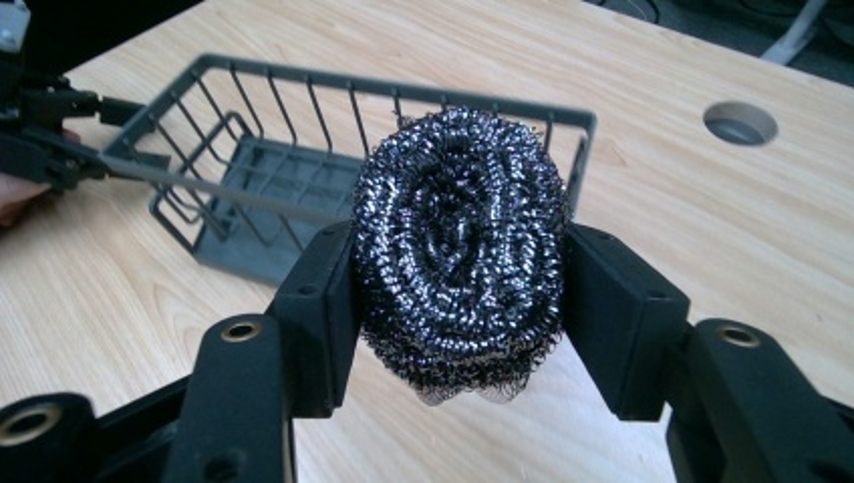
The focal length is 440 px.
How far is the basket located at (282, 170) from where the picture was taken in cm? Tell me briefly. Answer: That's 29.4 centimeters.
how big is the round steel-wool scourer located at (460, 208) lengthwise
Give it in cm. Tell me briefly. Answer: Best guess, 5.9 centimeters.
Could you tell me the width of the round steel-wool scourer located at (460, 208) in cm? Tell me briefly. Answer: 4.1 centimeters
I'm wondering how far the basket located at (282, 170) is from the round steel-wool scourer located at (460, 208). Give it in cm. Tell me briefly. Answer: The distance is about 23.1 centimeters.
